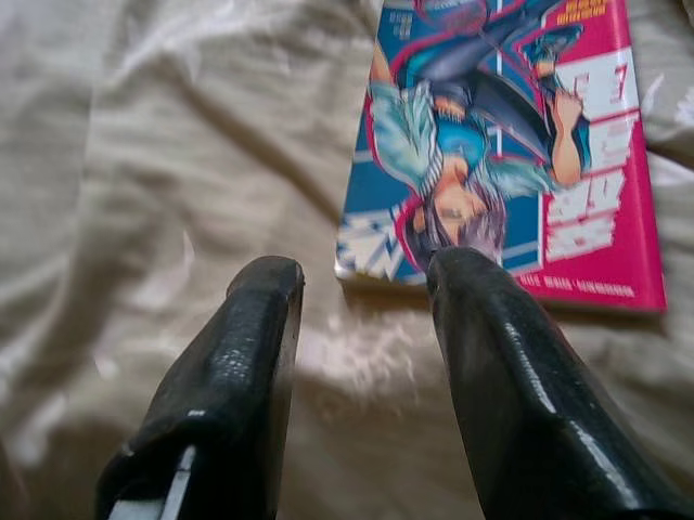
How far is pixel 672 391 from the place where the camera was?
173 millimetres

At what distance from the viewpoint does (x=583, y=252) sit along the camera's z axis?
19.2 centimetres

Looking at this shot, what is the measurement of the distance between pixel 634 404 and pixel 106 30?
38.8 cm

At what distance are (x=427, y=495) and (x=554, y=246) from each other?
12.5cm

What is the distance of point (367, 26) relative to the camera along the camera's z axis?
0.889 ft

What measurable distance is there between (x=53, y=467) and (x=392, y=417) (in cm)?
15.8

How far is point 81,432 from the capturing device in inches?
7.75

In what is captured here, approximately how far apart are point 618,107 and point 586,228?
0.241ft

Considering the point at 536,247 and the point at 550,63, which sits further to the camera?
the point at 550,63

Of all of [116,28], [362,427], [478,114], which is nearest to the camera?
[362,427]

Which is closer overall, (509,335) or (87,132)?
(509,335)

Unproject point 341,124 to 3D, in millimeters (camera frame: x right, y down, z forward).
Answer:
(-2, -75, 244)

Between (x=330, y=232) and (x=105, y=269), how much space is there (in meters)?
0.117

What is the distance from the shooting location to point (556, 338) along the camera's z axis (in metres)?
0.063

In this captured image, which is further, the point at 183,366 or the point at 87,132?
the point at 87,132

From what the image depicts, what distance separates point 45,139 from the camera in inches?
10.66

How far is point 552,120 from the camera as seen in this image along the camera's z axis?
22.2cm

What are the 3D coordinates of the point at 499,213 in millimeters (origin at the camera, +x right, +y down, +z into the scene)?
(74, -20, 205)

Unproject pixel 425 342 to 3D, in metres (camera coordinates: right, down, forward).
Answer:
(0.036, 0.038, 0.188)

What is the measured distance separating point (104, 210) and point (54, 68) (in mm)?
140

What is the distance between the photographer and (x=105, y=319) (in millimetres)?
214

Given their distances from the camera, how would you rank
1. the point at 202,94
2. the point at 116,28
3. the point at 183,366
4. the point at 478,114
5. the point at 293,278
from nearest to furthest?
the point at 183,366
the point at 293,278
the point at 478,114
the point at 202,94
the point at 116,28

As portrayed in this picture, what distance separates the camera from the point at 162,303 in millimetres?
214
